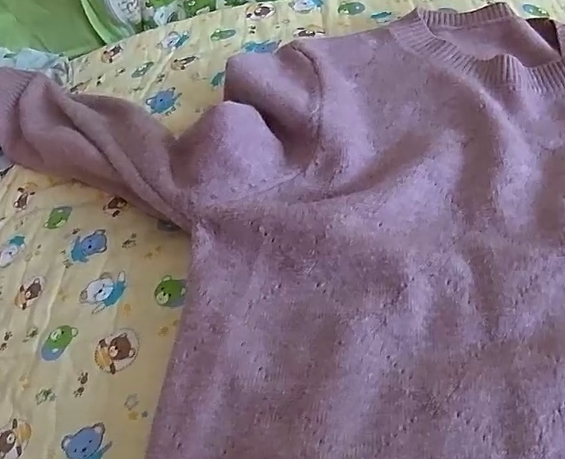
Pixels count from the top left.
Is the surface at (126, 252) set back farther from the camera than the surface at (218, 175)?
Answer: Yes.
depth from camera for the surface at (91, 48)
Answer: ~52.9 centimeters.
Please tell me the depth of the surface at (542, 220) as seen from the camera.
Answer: ~25.9 centimeters.
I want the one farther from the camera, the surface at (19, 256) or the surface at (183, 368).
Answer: The surface at (19, 256).
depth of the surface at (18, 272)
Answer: ~39.5 centimeters.
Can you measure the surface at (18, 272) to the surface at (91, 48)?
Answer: ~28.5 centimeters.
